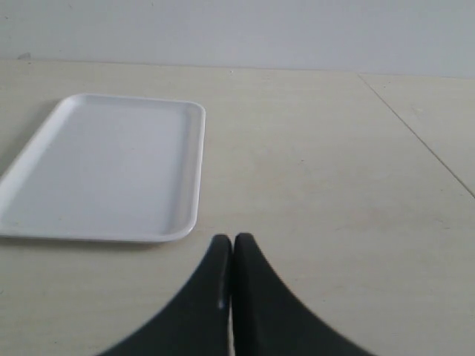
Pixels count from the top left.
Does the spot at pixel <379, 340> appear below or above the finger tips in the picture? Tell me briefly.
The spot at pixel <379, 340> appears below the finger tips in the picture.
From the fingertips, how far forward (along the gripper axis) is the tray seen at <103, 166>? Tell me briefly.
Around 0.289 m to go.
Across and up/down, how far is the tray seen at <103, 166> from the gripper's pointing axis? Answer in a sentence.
The sideways and vertical offset from the gripper's axis to the tray seen at <103, 166> is 0.146 m left and 0.078 m down.
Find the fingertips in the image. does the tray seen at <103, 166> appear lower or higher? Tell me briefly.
The tray seen at <103, 166> is higher in the image.
